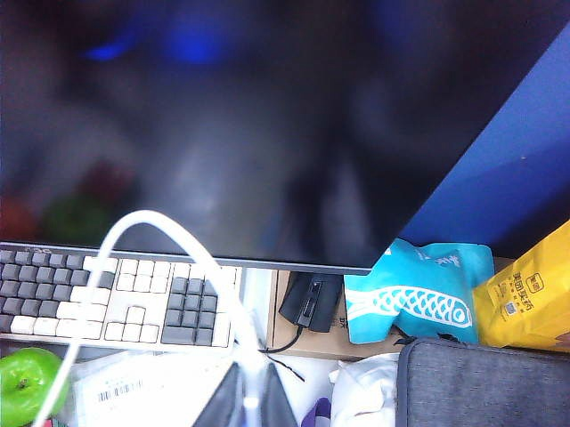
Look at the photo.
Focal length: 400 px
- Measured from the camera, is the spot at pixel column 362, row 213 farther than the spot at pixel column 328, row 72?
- yes
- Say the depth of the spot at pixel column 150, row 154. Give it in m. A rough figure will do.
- 0.25m
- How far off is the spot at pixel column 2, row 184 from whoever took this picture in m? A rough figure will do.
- 0.28m
